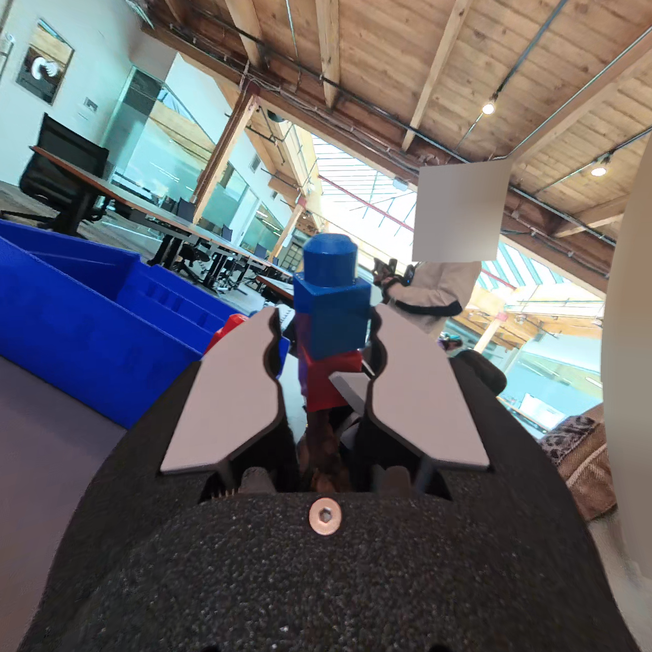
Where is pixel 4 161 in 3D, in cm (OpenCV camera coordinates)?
(-415.3, -212.6, 353.5)

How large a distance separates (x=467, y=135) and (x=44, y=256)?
441.5 cm

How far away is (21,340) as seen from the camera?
0.24 m

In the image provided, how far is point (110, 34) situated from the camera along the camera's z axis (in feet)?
12.65

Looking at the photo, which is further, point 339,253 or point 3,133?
point 3,133

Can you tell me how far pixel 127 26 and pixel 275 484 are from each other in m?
6.48

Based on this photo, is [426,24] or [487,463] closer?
[487,463]

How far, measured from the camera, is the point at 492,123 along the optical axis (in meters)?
3.10

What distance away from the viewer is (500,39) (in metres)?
2.31

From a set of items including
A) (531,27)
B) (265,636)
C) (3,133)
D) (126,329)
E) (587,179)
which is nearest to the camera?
(265,636)

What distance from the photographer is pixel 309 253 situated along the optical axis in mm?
120

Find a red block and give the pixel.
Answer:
(229, 324)

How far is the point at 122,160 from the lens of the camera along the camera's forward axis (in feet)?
14.77

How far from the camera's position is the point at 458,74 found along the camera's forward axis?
2.79m

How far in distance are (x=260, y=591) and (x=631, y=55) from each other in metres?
3.35

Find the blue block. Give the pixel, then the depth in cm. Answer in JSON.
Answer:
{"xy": [331, 307], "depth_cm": 12.6}

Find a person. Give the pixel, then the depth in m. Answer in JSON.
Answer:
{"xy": [434, 289], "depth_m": 1.280}

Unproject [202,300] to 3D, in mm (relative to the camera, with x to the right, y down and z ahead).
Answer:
(-195, -41, 431)

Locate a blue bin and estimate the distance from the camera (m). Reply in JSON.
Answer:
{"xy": [88, 317], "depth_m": 0.227}

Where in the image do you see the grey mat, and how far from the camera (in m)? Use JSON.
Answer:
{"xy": [53, 441], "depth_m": 0.202}

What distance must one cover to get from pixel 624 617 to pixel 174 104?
6561mm

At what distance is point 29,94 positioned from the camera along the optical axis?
3434 millimetres
